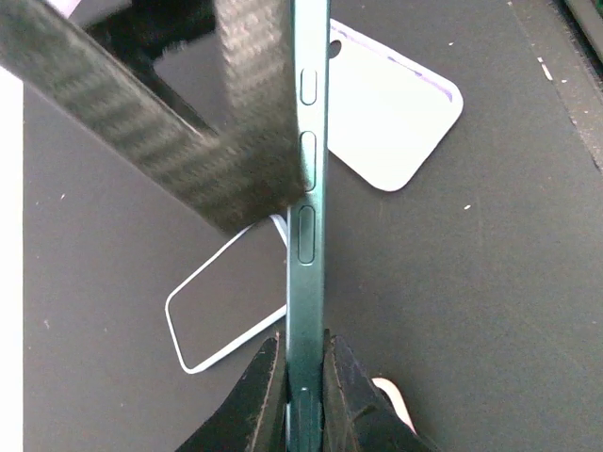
Question: Between point <76, 271> and point <35, 237>, what's closest to the camera?
Answer: point <76, 271>

Question: Between point <167, 223> and point <525, 366>, what's closest to the camera?
Answer: point <525, 366>

Question: Give an estimate of the distance between point <511, 86> and point <523, 194>. In centimetres, please. Digits only.
Answer: 6.4

Question: Does point <522, 314> lie beyond 30 cm of the camera? Reply YES or NO.
Answer: NO

Question: Has point <511, 86> got more than 9 cm of space between it and the camera? Reply YES or NO.
Answer: YES

Question: How far does point <523, 194> lie from the point of view of this shot (centimetres)? Digits only.
Answer: 20.0

